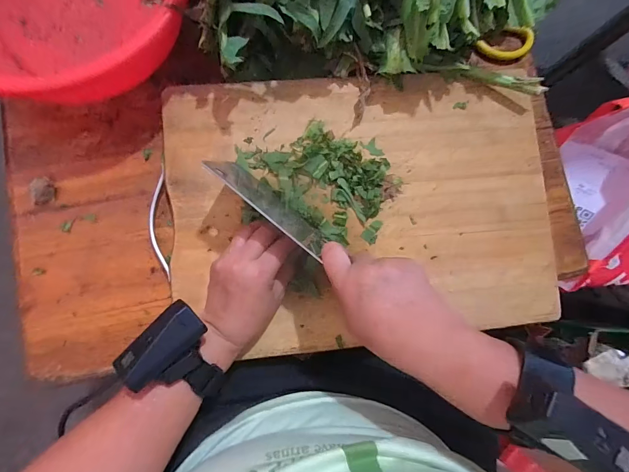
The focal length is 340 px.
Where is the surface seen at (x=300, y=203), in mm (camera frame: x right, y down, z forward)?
(-15, -35, 364)

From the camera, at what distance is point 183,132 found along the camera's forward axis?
1.217 feet

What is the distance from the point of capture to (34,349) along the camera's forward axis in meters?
0.347

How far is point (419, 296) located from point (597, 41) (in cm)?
85.5

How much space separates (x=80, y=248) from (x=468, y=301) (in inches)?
16.87

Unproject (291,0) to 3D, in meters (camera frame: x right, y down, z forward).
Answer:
(-0.021, -0.211, 0.307)

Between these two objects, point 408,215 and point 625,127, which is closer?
point 408,215

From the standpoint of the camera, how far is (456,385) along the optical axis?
0.234 metres

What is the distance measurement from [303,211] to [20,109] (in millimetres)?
330

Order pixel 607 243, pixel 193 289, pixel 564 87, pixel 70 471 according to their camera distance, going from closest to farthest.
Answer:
1. pixel 70 471
2. pixel 193 289
3. pixel 607 243
4. pixel 564 87

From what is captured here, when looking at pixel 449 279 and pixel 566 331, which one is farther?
pixel 566 331

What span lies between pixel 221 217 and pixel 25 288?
0.707 ft

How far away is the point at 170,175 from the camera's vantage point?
36.9cm

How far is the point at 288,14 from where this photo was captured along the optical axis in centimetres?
31.1

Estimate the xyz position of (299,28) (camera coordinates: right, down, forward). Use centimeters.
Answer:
(-1.4, -19.6, 32.4)

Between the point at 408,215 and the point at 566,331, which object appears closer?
the point at 408,215

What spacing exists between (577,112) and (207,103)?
0.860m

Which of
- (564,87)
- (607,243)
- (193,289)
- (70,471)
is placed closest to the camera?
(70,471)

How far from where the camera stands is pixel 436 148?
0.392m

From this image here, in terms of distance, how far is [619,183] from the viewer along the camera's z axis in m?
0.591

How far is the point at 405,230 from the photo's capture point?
0.386 metres

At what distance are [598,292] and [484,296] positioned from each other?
0.526 metres

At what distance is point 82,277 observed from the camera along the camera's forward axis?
1.203 feet
